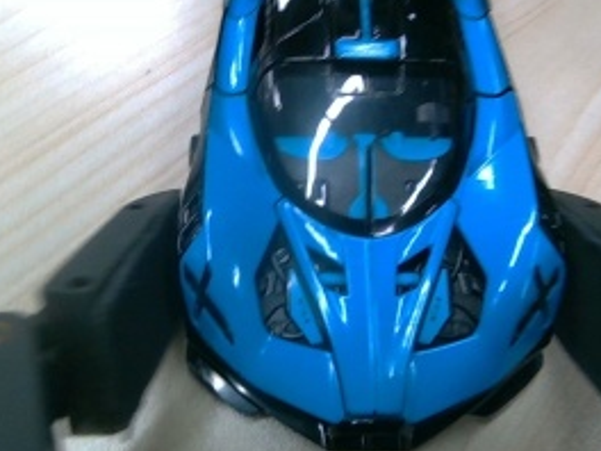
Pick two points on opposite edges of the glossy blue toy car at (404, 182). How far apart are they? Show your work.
Actual size ≈ 5.8 cm
Edges: (190, 182), (540, 182)
Size in pixels = 540 - 190 = 350 px
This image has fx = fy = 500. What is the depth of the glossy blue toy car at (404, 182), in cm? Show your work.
Distance from the camera = focal length · actual size / size in pixels = 500 · 5.8 / 350 = 8.3 cm
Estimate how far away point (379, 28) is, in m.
0.086
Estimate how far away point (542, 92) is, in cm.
13.2
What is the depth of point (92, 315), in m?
0.062
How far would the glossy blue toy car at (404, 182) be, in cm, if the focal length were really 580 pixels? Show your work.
Distance from the camera = focal length · actual size / size in pixels = 580 · 5.8 / 350 = 9.6 cm
